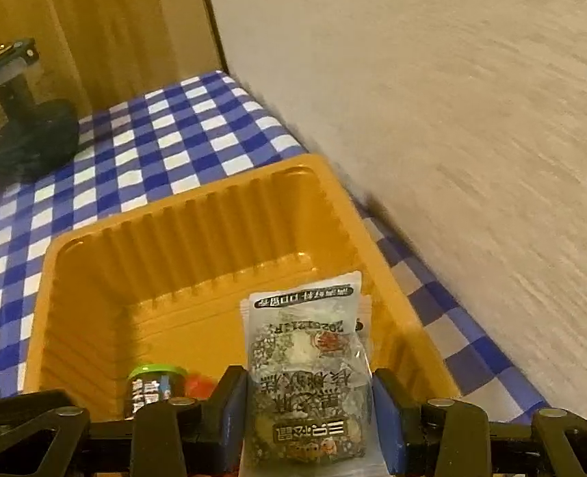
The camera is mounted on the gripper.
Where along the depth axis is the surface at (440, 364), counting from the camera? Use cm. Just the number. 21
please estimate depth for the surface at (404, 381)
Use cm. Just the number. 23
I need to know which of the surface at (425, 202) and the surface at (141, 102) is farther from the camera. surface at (141, 102)
I'd like to know the distance between the surface at (440, 364) and the surface at (404, 381). Use cm. Just the number. 3
